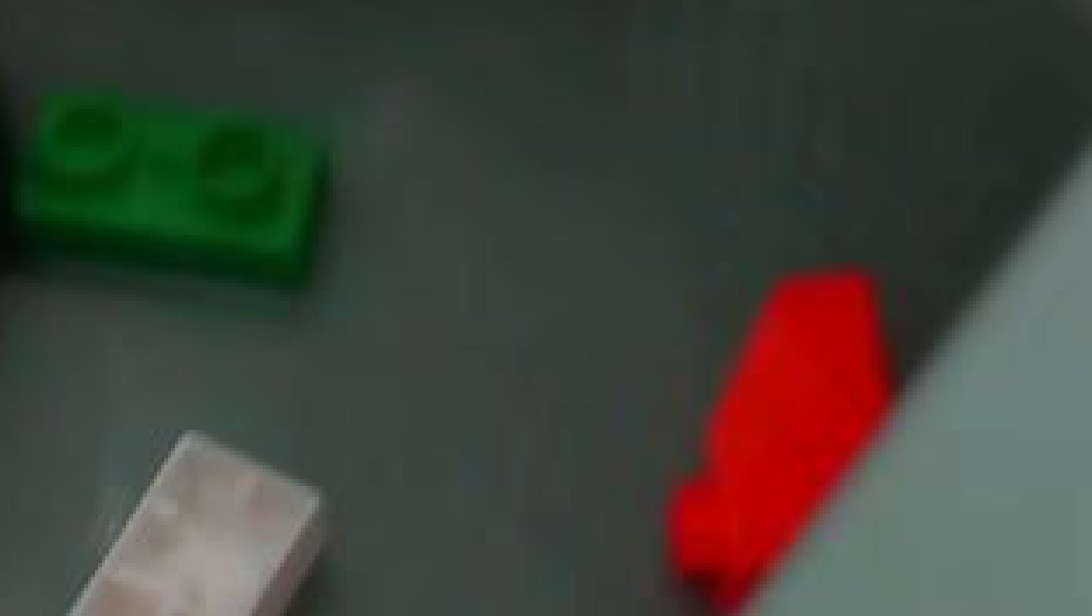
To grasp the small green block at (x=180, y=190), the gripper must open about 1.7 centimetres.
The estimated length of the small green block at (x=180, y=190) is 3.1 centimetres.
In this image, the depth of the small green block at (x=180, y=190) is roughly 23.2 centimetres.
